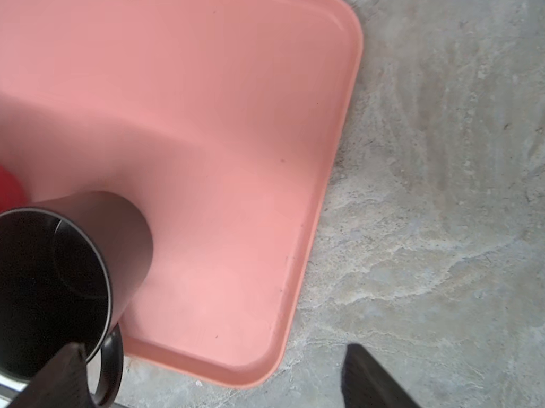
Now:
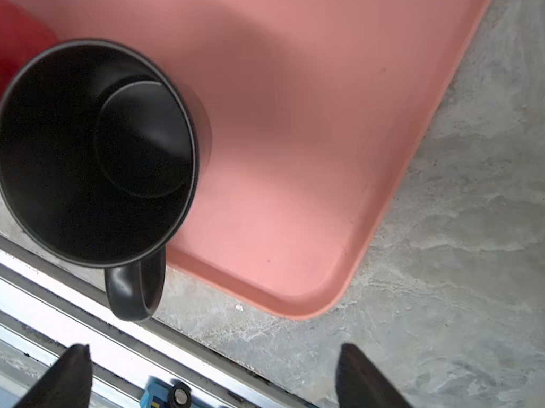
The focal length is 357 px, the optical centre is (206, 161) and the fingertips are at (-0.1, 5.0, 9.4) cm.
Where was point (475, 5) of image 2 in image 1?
[341, 100]
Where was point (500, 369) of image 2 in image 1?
[438, 403]
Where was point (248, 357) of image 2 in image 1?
out of view
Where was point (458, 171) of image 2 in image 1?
[361, 233]
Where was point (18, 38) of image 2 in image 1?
out of view
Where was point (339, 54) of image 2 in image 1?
[244, 153]
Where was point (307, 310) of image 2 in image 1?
[257, 376]
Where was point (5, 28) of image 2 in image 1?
out of view
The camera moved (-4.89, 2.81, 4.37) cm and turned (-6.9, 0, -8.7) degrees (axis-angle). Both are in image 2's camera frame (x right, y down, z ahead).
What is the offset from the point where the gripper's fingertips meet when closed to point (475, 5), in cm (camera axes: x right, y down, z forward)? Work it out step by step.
Same point in image 1: (341, 100)
Lens distortion: small
Corrected for the turn = (341, 100) rotated by (6.9, 0, 8.7) degrees = (356, 77)
Shift in x = 356 - 475 = -119 px
Pixels from centre = 356 - 206 = 150 px
Depth = (focal length * move right - pixels from centre * move ahead) / shift = (357 * (-4.89) - 150 * 4.37) / (-119) = (-1745.73 - 655.5) / (-119) = -2401.23 / (-119) = 20.2 cm
Right of the camera: about 15.3 cm
Down from the camera: about -8.4 cm
From the fingertips = (right, down, depth) - fingertips = (15.3, -8.4, 20.2) - (-0.1, 5.0, 9.4) = (15.4, -13.4, 10.8) cm
Would the fingertips close on that exact spot? no
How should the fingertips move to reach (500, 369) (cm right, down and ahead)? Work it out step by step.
Same point in image 1: (438, 403)
Lens distortion: small
Corrected for the turn = (438, 403) rotated by (6.9, 0, 8.7) degrees = (388, 374)
Shift in x = 388 - 500 = -112 px
Pixels from centre = 388 - 206 = 182 px
Depth = (focal length * move right - pixels from centre * move ahead) / shift = (357 * (-4.89) - 182 * 4.37) / (-112) = (-1745.73 - 795.34) / (-112) = -2541.07 / (-112) = 22.7 cm
Right of the camera: about 18.8 cm
Down from the camera: about 12.3 cm
From the fingertips = (right, down, depth) - fingertips = (18.8, 12.3, 22.7) - (-0.1, 5.0, 9.4) = (18.9, 7.3, 13.3) cm
Would the fingertips close on that exact spot? no
